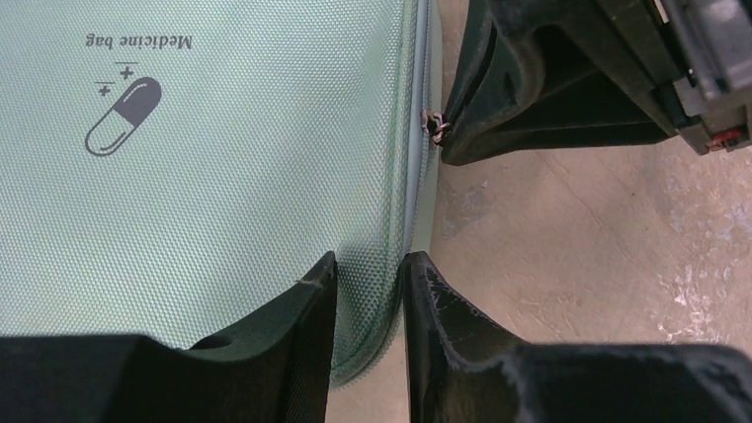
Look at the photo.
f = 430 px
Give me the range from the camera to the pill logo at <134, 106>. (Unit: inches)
roughly 7.0 inches

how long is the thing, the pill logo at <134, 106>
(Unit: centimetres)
roughly 4.0 centimetres

